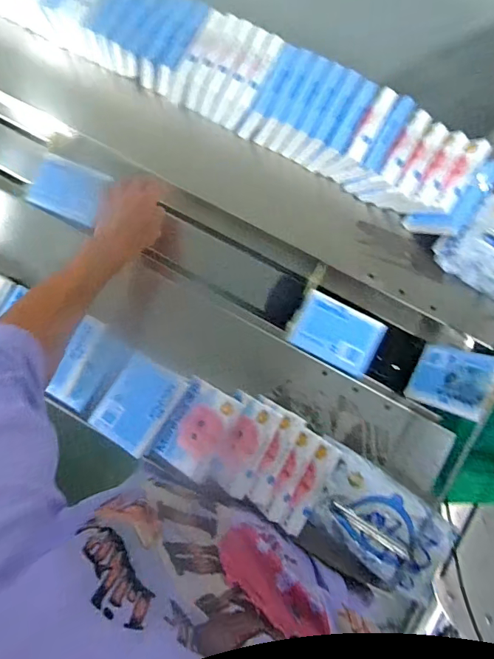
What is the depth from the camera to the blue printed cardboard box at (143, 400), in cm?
60.8
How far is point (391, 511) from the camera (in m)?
0.517
